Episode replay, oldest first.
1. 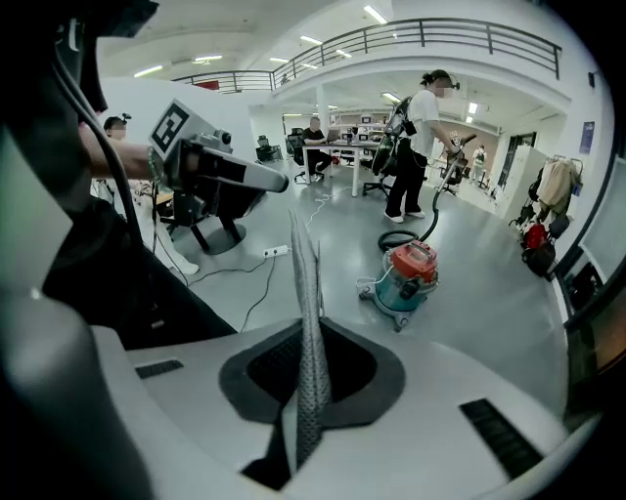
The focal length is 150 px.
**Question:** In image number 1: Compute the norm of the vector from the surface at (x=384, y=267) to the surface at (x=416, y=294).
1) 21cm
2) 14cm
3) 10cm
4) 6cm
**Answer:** 1

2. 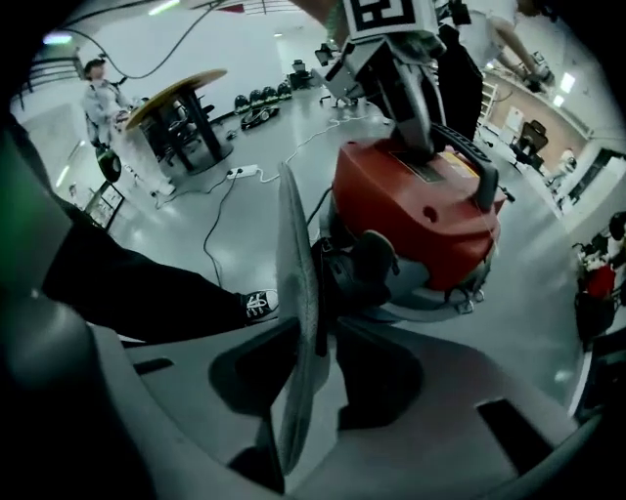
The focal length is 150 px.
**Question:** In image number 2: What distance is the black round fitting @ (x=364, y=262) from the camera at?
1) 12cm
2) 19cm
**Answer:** 1

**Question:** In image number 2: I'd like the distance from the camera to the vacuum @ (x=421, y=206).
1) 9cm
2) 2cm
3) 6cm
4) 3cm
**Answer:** 1

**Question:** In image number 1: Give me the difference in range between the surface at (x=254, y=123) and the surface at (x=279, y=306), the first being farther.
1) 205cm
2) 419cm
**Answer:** 2

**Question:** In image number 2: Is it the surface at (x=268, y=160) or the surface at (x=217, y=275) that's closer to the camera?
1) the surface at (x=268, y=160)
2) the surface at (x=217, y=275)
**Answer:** 2

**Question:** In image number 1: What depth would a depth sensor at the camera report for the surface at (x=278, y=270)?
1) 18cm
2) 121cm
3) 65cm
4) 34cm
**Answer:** 2

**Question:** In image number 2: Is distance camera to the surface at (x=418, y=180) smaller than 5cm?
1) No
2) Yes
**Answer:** 1

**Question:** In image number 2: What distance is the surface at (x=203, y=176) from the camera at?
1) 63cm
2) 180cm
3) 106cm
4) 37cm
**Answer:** 3

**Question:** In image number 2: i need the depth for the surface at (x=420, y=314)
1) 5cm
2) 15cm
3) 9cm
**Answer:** 2

